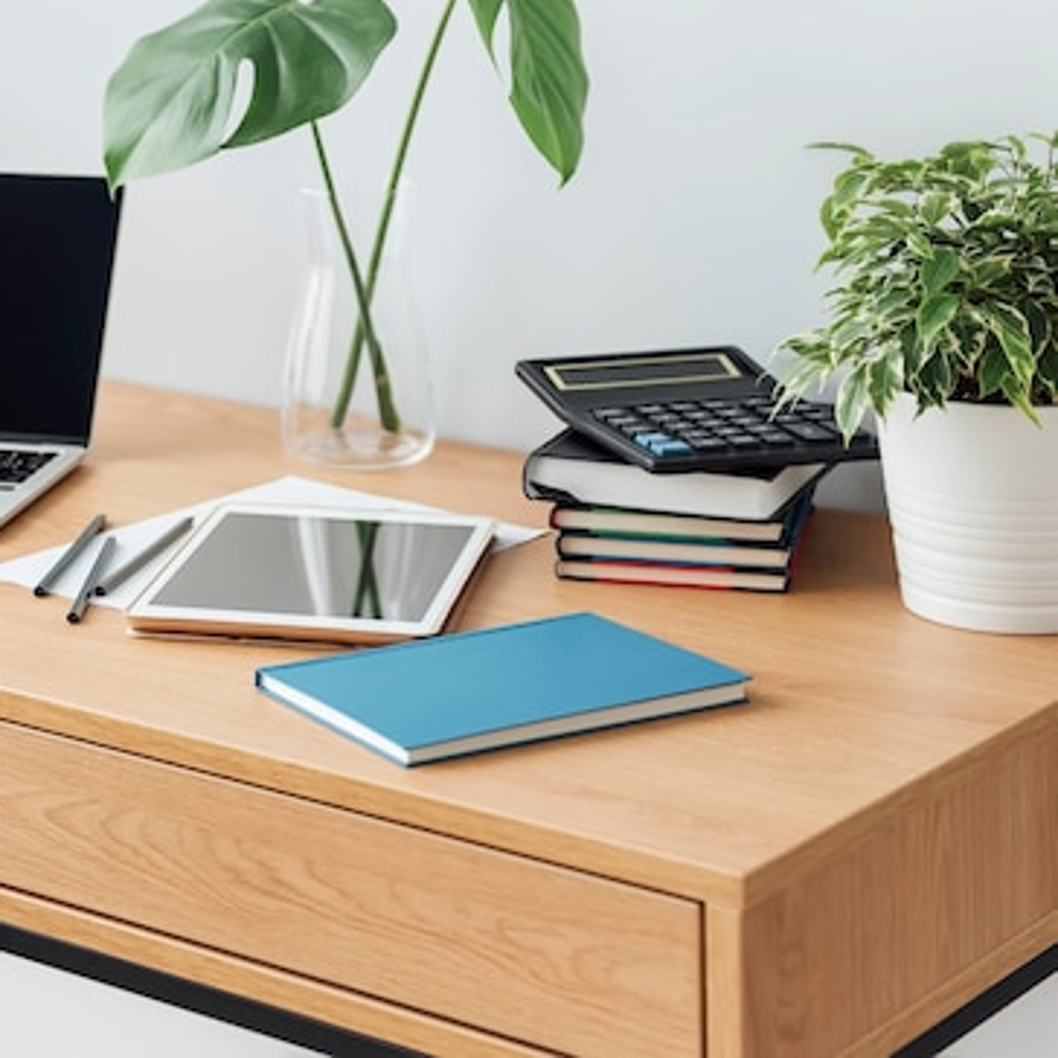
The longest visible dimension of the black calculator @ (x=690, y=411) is 0.20 meters.
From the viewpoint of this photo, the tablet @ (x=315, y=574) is 2.01 meters away.
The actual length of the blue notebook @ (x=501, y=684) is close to 0.24 meters.
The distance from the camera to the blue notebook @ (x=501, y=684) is 1.84 meters.
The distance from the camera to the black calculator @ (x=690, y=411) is 2.06 meters.
